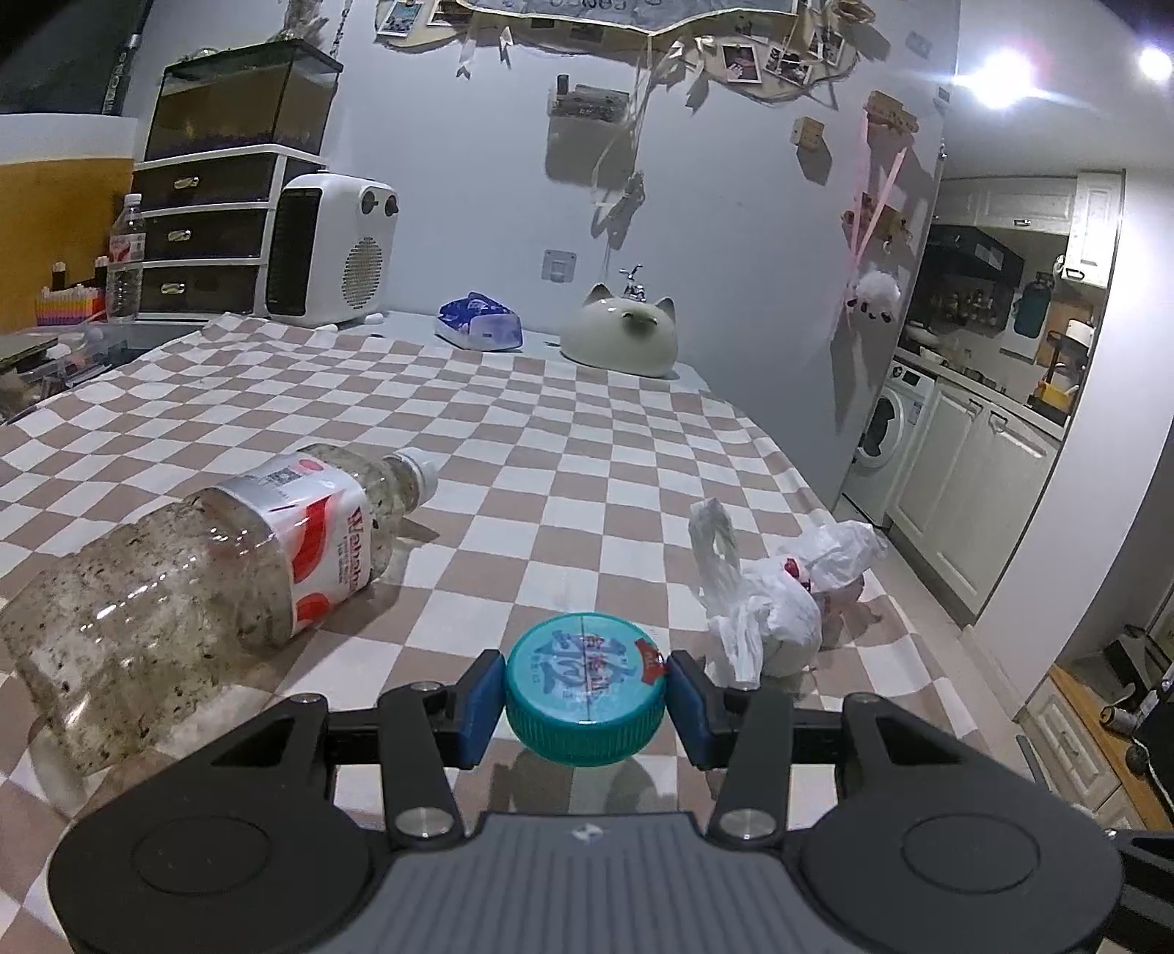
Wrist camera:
With y measured downward from the top of the image, whose center has the higher y number, the white heater or the teal bottle cap at (585, 686)?
The teal bottle cap.
From the camera's view, a person staring at the white heater hears 'look at the teal bottle cap at (585, 686)'. Which way do they turn, right or left?
Right.
From the camera's perspective, is 'to the left of the white heater' a wrong description of where the teal bottle cap at (585, 686) is?
Yes.
Imagine walking toward the camera from a point far beyond both objects along its line of sight. Which would you reach second, the teal bottle cap at (585, 686) or the blue tissue pack?
The teal bottle cap.
